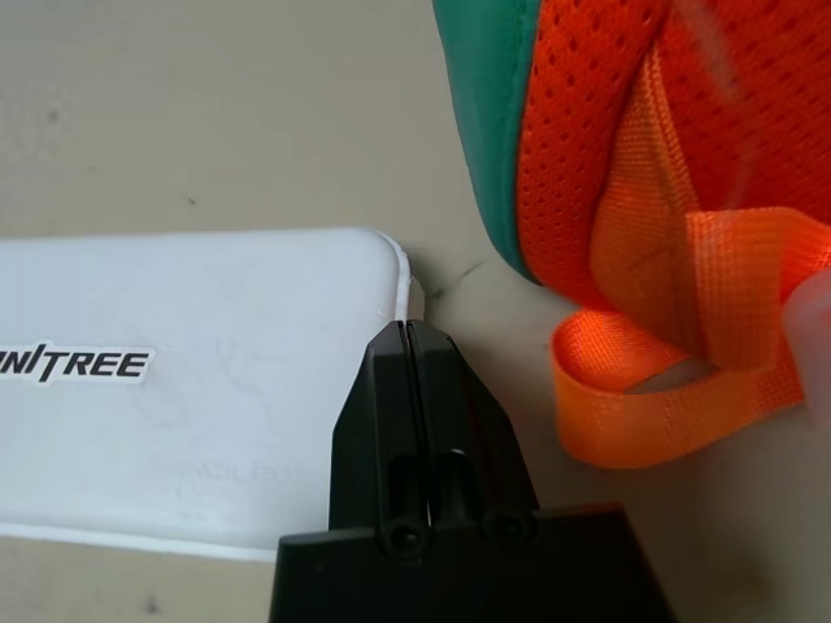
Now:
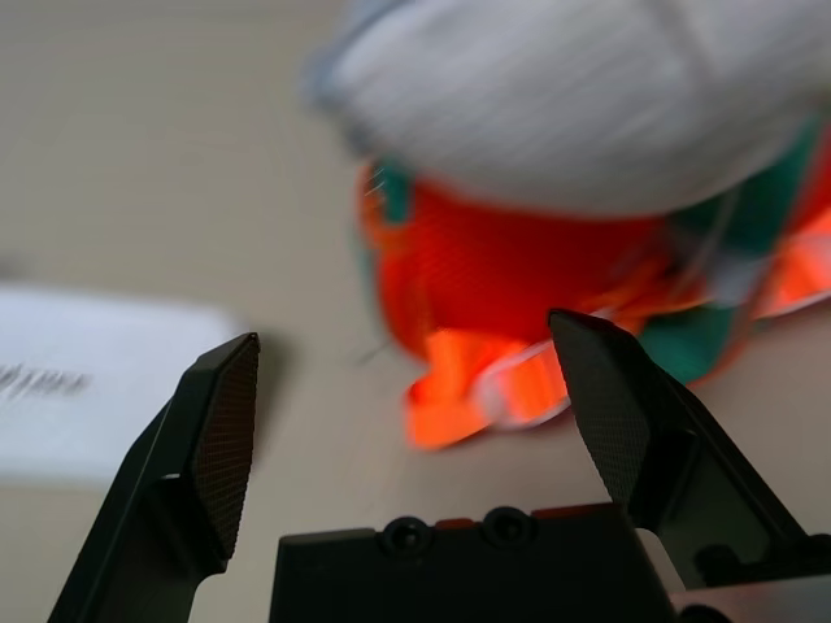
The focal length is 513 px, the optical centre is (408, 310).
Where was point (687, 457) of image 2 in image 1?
on the gripper
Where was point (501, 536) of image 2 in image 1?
on the gripper
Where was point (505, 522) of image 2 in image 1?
on the gripper
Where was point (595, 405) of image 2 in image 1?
on the gripper
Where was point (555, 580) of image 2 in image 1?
on the gripper
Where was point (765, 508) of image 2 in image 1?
on the gripper
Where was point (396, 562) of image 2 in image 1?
on the gripper
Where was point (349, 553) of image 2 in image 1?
on the gripper
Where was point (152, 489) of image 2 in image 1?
on the gripper
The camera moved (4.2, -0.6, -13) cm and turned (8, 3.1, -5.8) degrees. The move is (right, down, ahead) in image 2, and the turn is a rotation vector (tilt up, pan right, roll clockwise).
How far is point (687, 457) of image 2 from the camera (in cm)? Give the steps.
Same point in image 1: it moves with the camera, so can't triangulate
Estimated depth ≈ 8.1 cm
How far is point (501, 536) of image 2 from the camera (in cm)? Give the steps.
Same point in image 1: it moves with the camera, so can't triangulate
Estimated depth ≈ 6.5 cm
